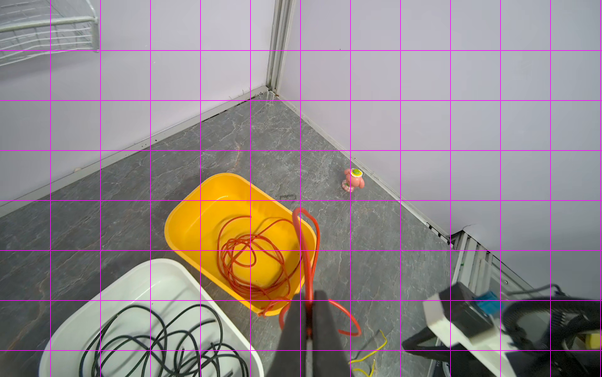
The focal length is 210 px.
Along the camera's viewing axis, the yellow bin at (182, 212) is 36.8 cm out.
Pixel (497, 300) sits 18.7 cm from the camera.
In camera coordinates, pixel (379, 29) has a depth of 46.6 cm.
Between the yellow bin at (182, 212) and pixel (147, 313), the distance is 15.0 cm.
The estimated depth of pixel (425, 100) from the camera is 48.3 cm.
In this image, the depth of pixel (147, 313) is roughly 32.5 cm.
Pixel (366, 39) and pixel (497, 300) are 51.3 cm apart.
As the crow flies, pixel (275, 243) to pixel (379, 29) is 48.6 cm.
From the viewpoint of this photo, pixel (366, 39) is 49.1 cm away.
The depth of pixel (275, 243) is 43.5 cm.
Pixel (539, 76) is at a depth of 36.3 cm.
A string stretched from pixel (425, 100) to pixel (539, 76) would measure 17.6 cm.
